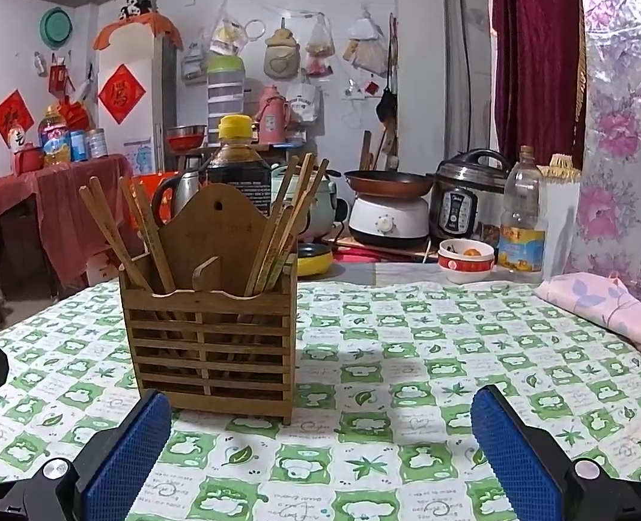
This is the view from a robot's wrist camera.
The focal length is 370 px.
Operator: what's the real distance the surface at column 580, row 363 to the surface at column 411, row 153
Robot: 2064 millimeters
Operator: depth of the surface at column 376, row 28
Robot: 2122 millimeters
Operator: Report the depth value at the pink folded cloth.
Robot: 382 millimeters
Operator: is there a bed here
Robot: no
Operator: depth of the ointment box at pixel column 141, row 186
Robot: not in this picture
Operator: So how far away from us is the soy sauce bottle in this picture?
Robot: 329 millimeters
